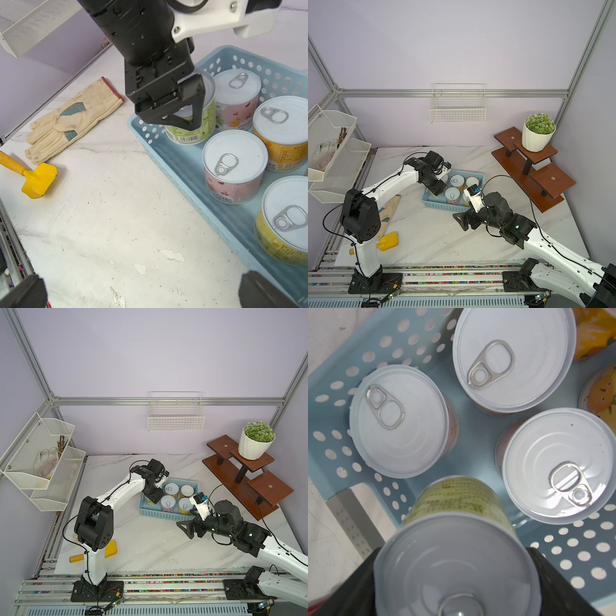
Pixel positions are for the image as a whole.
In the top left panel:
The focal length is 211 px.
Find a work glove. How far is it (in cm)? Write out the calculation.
Position in the image: (71, 123)
Endpoints: (24, 152), (116, 91)
Size in pixels = sqrt((116 - 24)**2 + (152 - 91)**2) = 110 px
True size ~ 25.0 cm
Depth = focal length * true size / size in pixels = 211 * 25.0 / 110 = 48.0 cm
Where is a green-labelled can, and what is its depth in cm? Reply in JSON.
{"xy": [208, 123], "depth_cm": 28.1}
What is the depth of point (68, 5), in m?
0.474
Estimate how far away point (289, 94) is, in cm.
29.5
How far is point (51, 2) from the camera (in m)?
0.440
